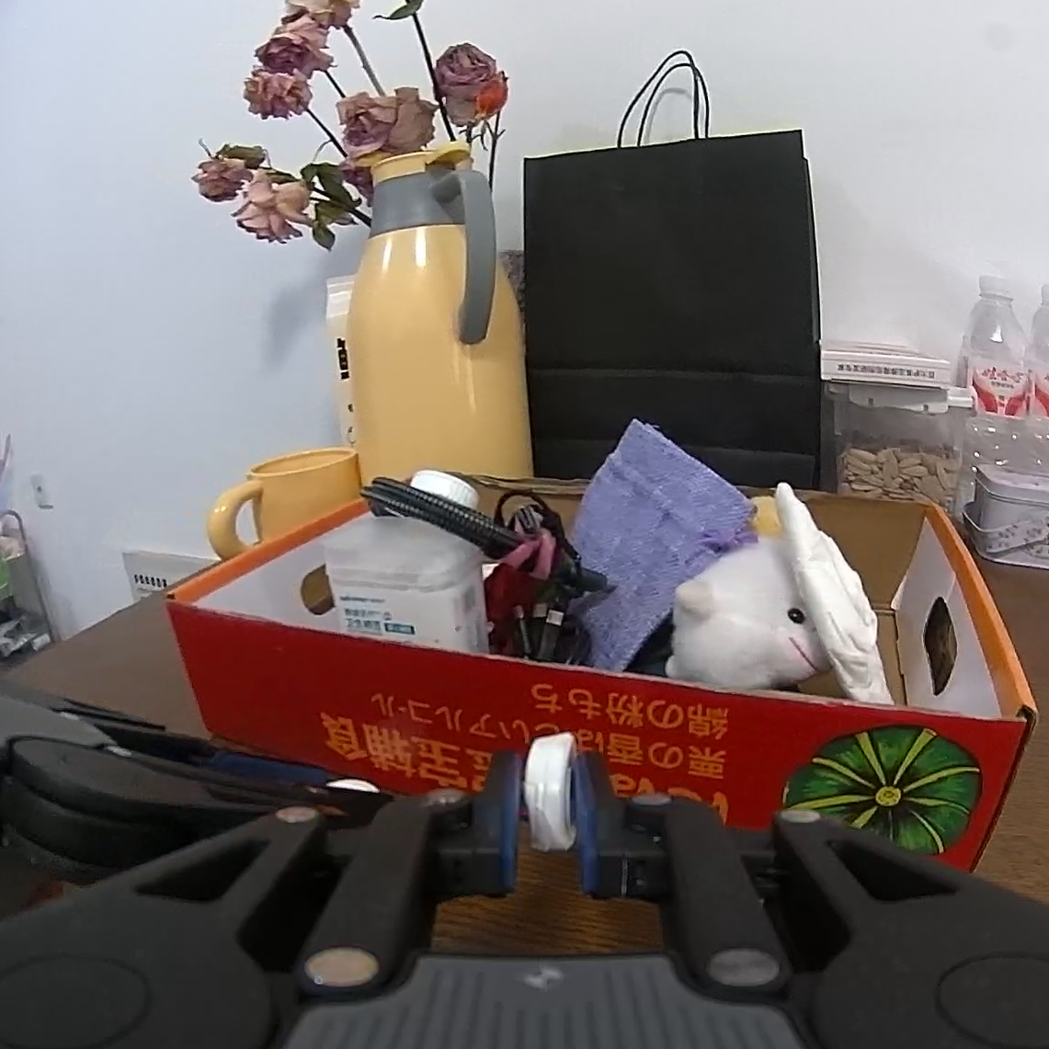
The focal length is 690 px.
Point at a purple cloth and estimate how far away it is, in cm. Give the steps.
Pixel: (658, 517)
Edges: (585, 625), (704, 466)
Size in the image = sqrt((704 - 585)^2 + (625 - 466)^2) = 199 px
Actual size: about 8.9 cm
Depth = focal length * actual size / size in the image = 690 * 8.9 / 199 = 30.9 cm
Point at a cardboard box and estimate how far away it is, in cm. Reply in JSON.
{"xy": [918, 769], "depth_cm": 16.6}
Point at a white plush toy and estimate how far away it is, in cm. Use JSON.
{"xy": [781, 611], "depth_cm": 23.3}
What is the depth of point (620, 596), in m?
0.299
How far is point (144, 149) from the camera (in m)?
0.803
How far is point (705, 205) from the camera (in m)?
0.467
